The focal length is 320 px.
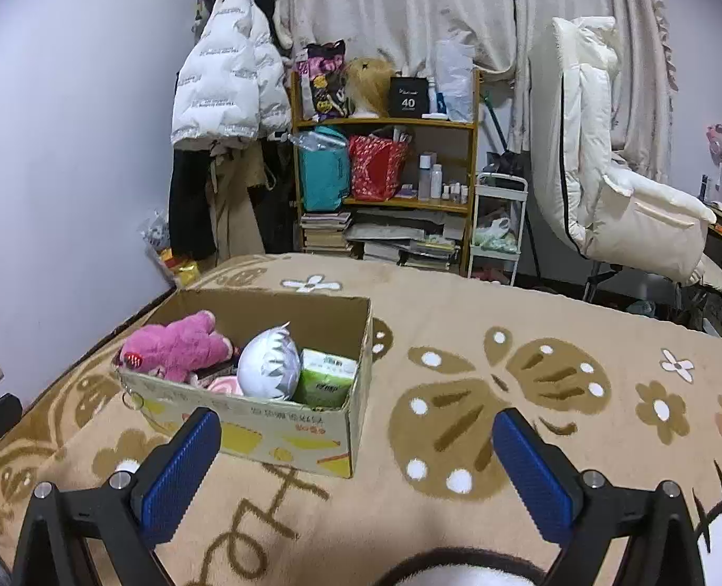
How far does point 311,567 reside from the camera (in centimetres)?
18.8

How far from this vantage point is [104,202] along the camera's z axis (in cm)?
92.9

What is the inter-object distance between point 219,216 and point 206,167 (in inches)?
8.53

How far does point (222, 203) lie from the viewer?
1168 millimetres

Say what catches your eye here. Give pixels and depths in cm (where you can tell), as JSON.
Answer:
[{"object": "pink plush bear", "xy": [175, 344], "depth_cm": 26.8}, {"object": "white recliner chair", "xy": [621, 179]}, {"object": "white-haired plush doll", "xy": [272, 365], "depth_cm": 22.2}, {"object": "blanket", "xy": [516, 389], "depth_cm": 35.8}, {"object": "cardboard box", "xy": [259, 431], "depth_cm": 24.3}, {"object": "green pack", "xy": [327, 379], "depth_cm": 26.8}]

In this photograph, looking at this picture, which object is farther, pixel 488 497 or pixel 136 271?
pixel 136 271

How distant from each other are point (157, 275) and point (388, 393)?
4.343 feet

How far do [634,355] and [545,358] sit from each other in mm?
198

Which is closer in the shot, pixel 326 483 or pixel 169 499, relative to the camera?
pixel 169 499

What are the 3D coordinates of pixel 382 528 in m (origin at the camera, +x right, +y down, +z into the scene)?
(0.019, 0.200, 0.223)

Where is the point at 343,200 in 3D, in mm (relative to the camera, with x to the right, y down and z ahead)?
(-69, -362, 1230)

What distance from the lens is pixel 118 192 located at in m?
0.977

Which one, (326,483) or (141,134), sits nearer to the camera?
(326,483)

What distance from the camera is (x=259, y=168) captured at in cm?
121.3

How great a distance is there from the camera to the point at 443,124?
3.359 ft

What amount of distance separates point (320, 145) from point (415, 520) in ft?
3.834

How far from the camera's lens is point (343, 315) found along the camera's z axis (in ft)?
1.127

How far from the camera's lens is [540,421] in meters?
0.312
